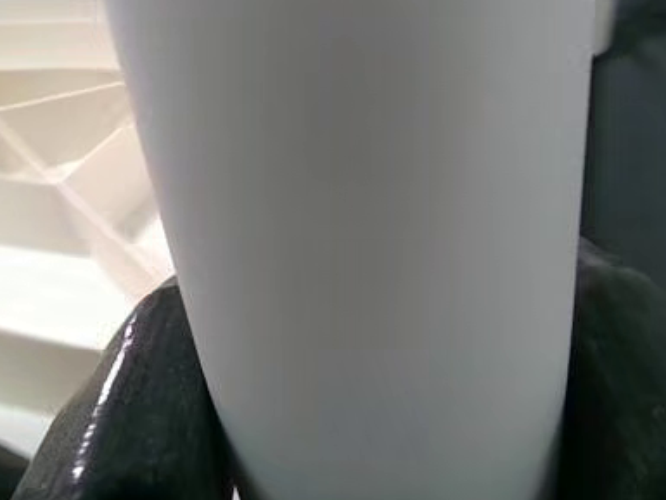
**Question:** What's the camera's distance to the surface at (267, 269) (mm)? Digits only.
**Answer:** 54

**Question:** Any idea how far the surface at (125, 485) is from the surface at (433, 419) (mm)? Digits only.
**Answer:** 25

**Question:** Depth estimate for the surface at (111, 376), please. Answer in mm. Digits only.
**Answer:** 64

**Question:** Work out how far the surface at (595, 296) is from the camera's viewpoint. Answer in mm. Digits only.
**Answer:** 69

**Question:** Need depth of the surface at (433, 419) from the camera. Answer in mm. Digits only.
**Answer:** 58

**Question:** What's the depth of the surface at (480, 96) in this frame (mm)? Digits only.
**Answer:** 50

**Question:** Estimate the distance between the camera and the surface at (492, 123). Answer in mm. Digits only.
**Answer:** 51

